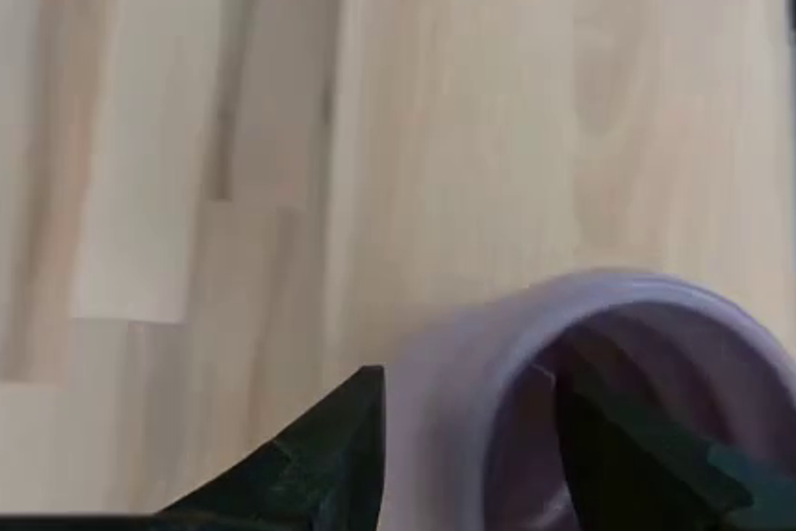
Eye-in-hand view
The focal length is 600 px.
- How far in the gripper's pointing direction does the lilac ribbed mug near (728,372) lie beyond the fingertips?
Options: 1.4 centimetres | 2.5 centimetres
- 1.4 centimetres
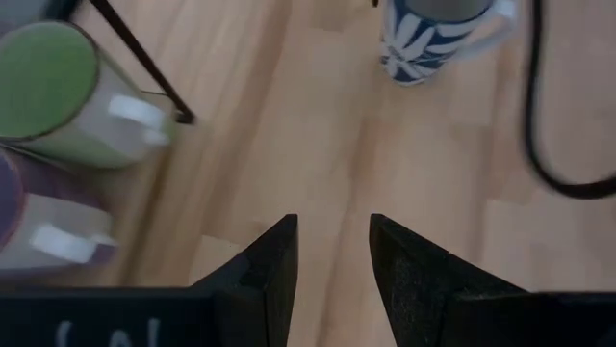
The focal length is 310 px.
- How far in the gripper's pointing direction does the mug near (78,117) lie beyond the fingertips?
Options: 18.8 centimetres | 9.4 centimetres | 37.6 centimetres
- 9.4 centimetres
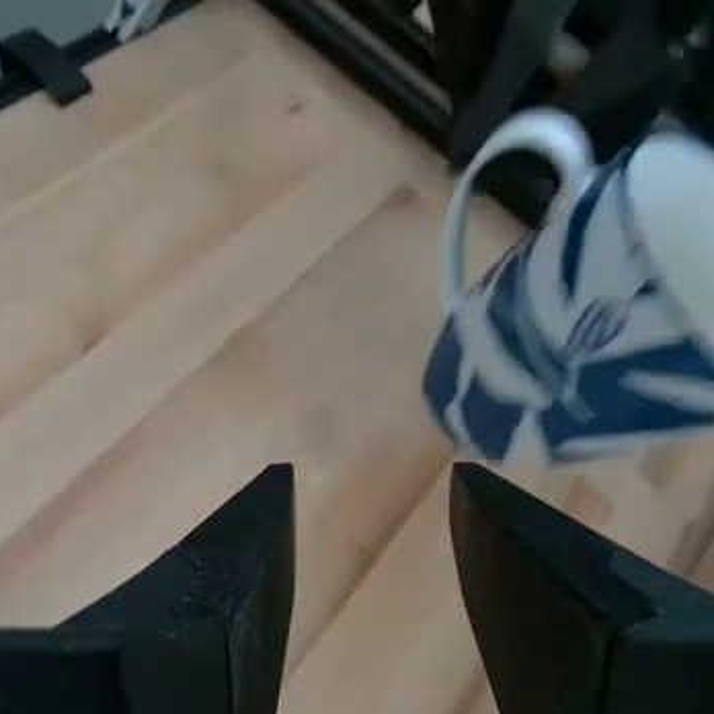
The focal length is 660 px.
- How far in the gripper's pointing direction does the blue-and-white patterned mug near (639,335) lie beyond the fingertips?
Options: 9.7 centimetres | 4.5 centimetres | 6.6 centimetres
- 6.6 centimetres
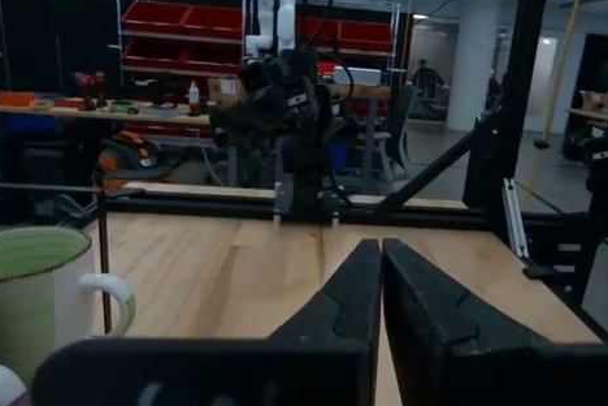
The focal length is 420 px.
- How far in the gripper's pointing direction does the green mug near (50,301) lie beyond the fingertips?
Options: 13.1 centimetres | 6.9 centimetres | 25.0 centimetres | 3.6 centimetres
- 13.1 centimetres
